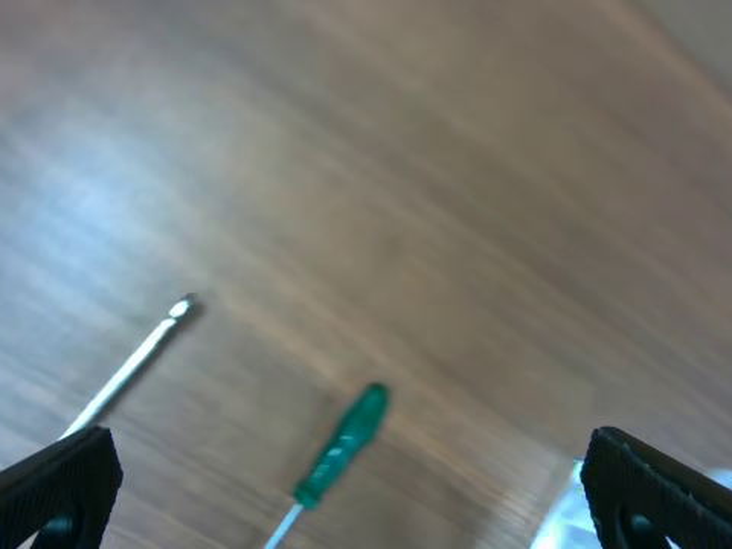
To sit at the horizontal centre of the frame, the metal key at (141, 363) should move right.
Toward the green-handled screwdriver at (342, 447), the metal key at (141, 363) must move in the image in this vertical direction: down.
Carrying the metal key at (141, 363) to the green-handled screwdriver at (342, 447) means a horizontal move to the right in the frame.
